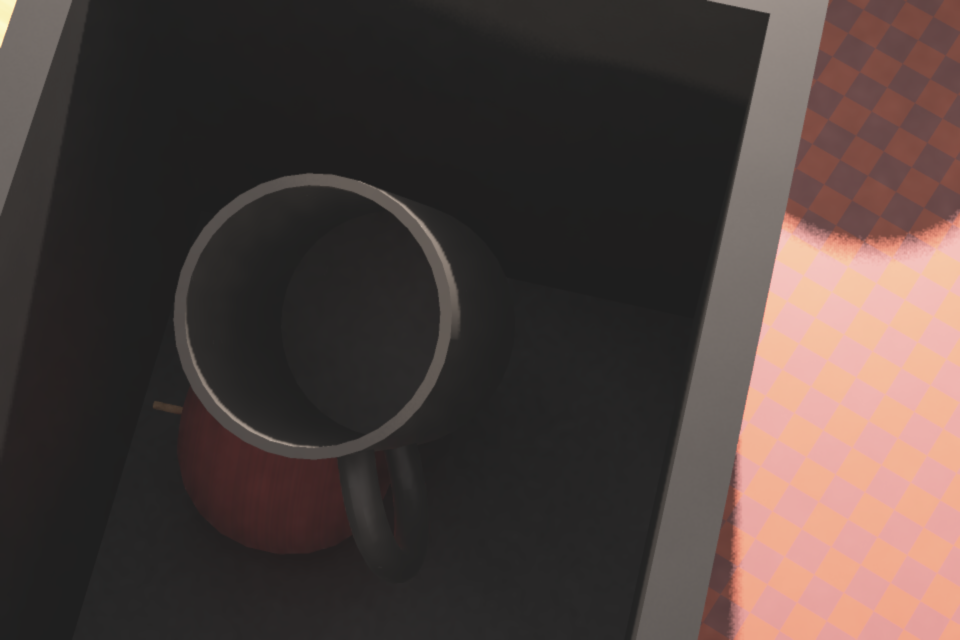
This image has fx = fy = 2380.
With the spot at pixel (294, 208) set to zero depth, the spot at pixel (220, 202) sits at 156 millimeters.
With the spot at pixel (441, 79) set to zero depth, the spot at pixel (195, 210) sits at 128 millimeters.
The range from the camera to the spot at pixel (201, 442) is 722 millimeters.
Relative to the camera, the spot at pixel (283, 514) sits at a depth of 720 millimeters.
